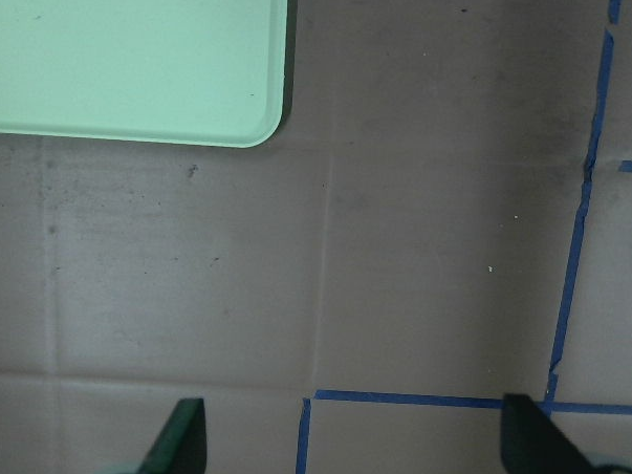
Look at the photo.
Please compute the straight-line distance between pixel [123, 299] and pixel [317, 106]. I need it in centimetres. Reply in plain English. Taking depth into account, pixel [123, 299] and pixel [317, 106] are 25.1 centimetres apart.
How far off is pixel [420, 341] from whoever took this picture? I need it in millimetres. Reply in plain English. Pixel [420, 341] sits 465 millimetres from the camera.
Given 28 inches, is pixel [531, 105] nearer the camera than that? Yes.
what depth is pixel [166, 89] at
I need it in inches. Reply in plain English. From the viewpoint of this photo, pixel [166, 89] is 16.3 inches away.
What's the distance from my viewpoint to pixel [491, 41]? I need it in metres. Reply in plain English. Pixel [491, 41] lies at roughly 0.411 metres from the camera.
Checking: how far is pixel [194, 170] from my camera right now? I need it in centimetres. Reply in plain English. Along the camera's viewing axis, pixel [194, 170] is 42.9 centimetres out.
